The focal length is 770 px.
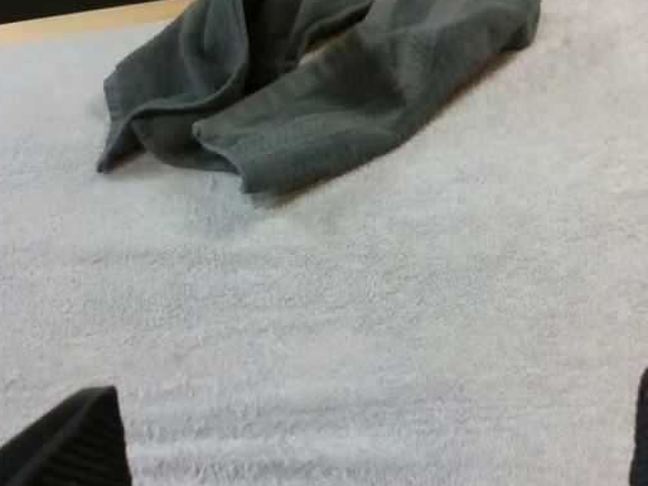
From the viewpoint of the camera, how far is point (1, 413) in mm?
418

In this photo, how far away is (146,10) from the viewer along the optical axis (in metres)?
0.722

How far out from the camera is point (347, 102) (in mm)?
530

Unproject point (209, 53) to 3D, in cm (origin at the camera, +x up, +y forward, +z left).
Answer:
(13.6, 55.9, 8.2)

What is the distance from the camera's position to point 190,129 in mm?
534

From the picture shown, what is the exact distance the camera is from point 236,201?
50.7cm

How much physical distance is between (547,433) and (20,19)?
0.661m

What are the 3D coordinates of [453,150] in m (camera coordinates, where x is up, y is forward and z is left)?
(0.060, 0.500, -0.084)

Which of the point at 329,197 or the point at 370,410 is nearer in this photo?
the point at 370,410

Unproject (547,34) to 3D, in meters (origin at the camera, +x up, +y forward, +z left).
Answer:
(0.153, 0.571, -0.165)

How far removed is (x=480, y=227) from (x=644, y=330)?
0.110 meters

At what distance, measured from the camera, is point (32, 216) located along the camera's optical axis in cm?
53.8

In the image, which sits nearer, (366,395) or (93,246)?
(366,395)

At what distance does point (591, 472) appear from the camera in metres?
0.329

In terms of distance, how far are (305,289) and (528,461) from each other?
15.9cm

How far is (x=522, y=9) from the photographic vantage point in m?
0.554

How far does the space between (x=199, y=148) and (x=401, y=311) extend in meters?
0.207

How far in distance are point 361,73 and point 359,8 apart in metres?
0.100

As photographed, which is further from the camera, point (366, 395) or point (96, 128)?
point (96, 128)

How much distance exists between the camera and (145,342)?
43.5 cm

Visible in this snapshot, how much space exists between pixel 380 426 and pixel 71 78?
1.449 feet
